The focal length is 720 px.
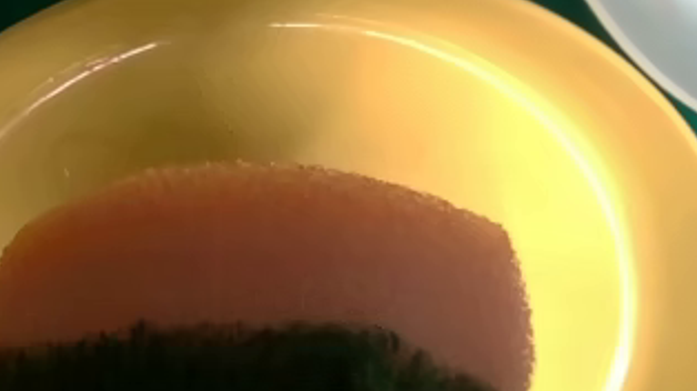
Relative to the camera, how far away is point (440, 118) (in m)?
0.142

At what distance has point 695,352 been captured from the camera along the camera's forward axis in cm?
16.0

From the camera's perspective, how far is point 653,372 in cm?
17.0

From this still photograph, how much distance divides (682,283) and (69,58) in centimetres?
12.7

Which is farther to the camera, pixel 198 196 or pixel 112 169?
pixel 112 169

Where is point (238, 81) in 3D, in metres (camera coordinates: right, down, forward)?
(-0.020, -0.021, 0.133)

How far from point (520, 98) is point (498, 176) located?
1.6 centimetres

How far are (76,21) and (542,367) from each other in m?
0.127

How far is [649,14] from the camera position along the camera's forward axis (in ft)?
0.437

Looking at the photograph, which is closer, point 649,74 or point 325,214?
point 325,214

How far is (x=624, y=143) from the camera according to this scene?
0.140 m

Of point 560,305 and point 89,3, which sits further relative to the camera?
point 560,305

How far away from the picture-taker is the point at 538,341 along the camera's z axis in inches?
6.66

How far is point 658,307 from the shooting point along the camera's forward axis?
0.163 meters

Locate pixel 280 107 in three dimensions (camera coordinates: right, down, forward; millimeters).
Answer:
(-13, -16, 136)

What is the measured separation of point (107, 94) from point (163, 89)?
0.010 meters

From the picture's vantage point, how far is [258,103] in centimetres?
13.5

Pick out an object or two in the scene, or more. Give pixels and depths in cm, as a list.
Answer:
- orange sponge (243, 272): 5.8 cm
